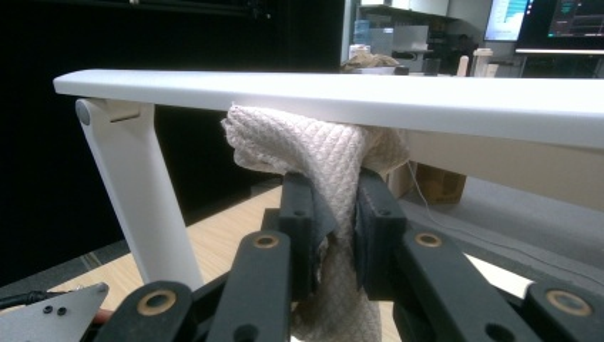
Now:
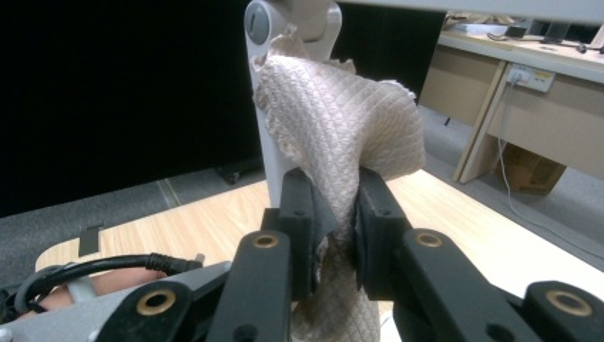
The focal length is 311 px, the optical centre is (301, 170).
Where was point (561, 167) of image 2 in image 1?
[462, 177]
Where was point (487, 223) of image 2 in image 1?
hidden
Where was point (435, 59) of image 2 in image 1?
hidden
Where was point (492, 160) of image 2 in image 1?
[409, 180]
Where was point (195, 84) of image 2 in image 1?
hidden
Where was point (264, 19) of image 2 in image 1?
[84, 110]
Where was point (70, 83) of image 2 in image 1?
out of view
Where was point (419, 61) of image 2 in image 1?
hidden
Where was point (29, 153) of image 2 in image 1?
out of view
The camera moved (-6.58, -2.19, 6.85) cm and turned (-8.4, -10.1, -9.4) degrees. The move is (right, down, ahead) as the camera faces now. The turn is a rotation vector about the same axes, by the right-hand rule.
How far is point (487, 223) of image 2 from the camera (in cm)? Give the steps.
Same point in image 1: hidden, so can't triangulate
Depth ≈ 47.5 cm
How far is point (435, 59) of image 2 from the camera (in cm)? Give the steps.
Same point in image 1: hidden, so can't triangulate
Depth ≈ 172.5 cm
